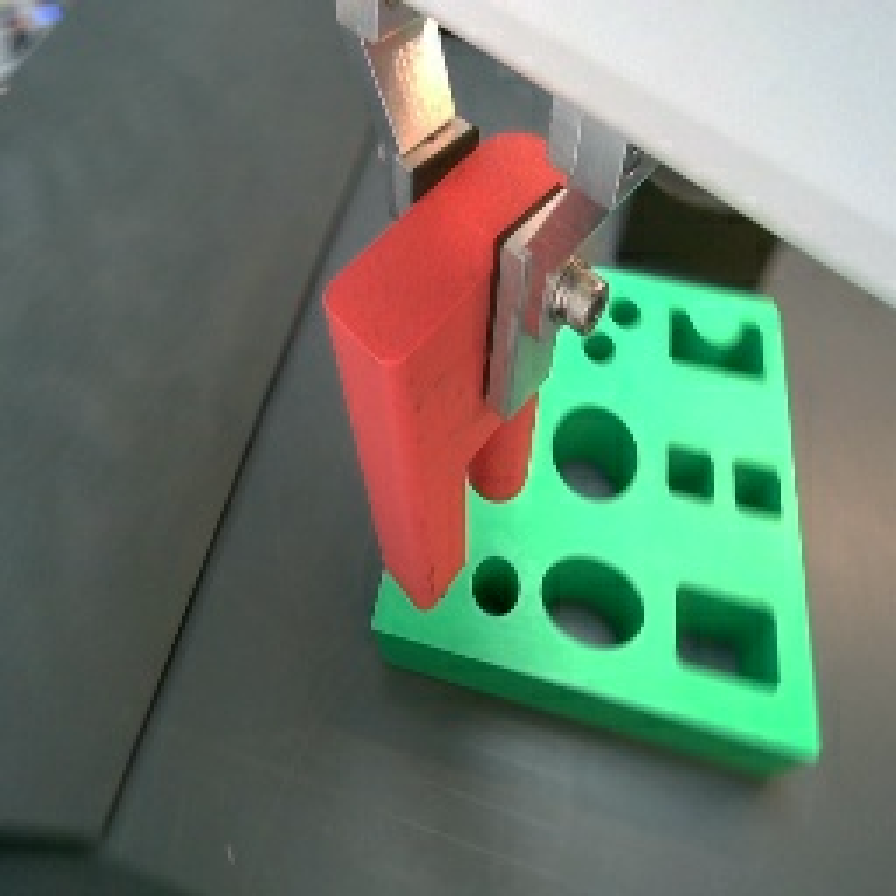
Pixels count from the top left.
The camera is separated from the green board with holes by 0.307 metres.
